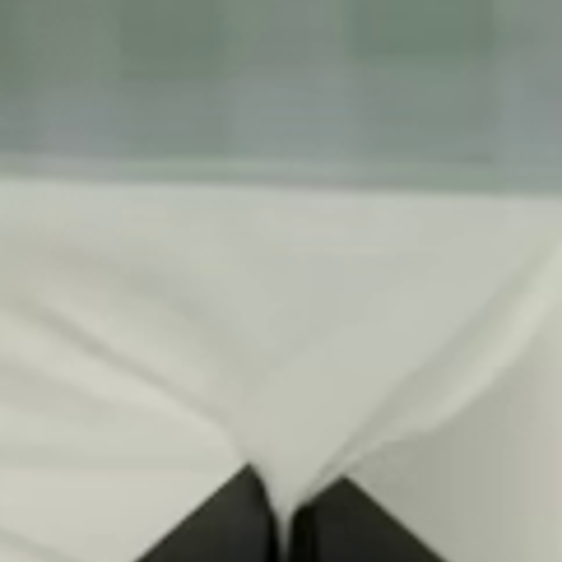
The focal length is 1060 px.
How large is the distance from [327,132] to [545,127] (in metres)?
0.059

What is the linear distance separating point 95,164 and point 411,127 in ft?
0.360

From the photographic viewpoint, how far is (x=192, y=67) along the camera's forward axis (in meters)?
0.289

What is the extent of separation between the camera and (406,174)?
0.261m

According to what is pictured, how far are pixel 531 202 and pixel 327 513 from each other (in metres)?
0.109

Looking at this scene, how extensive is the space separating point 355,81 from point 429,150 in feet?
0.081

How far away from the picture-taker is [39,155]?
336 millimetres

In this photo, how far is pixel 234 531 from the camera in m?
0.154

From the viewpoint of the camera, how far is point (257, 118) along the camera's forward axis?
0.930ft

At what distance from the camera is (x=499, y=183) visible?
24.7 centimetres

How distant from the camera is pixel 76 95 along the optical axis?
1.052 ft

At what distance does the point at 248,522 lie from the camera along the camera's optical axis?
15.8 cm

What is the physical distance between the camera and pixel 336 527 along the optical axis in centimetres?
15.7

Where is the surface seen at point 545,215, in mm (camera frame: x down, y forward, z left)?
(-15, 242, -60)

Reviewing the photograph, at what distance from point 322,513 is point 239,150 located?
146 mm

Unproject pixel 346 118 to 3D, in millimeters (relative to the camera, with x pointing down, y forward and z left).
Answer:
(-41, 267, -16)

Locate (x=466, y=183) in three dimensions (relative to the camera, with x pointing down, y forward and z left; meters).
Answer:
(-0.023, 0.252, -0.044)

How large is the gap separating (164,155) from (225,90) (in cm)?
3.0
